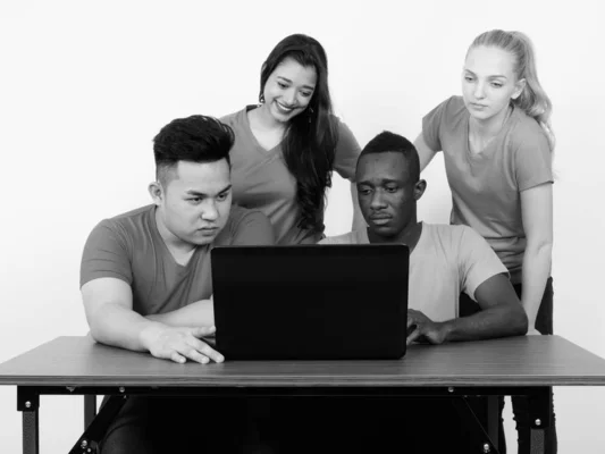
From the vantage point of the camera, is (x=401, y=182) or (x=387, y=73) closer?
(x=401, y=182)

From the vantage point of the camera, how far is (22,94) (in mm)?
4347

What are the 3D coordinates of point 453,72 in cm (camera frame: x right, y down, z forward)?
(60, -62, 413)

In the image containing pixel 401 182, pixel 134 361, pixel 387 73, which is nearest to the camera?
pixel 134 361

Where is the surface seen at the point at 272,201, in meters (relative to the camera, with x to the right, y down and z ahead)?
(-0.09, -0.08, 3.06)

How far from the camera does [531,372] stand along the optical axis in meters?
2.00

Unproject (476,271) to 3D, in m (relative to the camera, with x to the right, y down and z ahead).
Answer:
(0.44, 0.11, 2.62)

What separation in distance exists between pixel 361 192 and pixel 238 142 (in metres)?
0.55

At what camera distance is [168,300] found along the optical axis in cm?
266

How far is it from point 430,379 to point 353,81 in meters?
2.34

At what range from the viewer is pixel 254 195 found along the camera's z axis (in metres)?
3.04

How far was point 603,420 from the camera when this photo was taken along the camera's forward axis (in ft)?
13.9

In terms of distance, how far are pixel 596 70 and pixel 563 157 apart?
370 mm

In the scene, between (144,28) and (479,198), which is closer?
(479,198)

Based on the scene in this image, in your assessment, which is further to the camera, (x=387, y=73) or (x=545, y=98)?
(x=387, y=73)

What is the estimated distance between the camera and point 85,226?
4.31m

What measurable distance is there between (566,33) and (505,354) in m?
2.34

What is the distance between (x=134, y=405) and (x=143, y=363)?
1.08 ft

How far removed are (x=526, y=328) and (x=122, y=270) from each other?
0.99 m

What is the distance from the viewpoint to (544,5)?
416cm

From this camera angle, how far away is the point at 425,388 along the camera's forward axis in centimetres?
202

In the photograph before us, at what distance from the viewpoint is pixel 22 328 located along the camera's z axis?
4.40 m

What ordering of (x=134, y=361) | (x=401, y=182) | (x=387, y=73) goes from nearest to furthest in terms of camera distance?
(x=134, y=361) → (x=401, y=182) → (x=387, y=73)
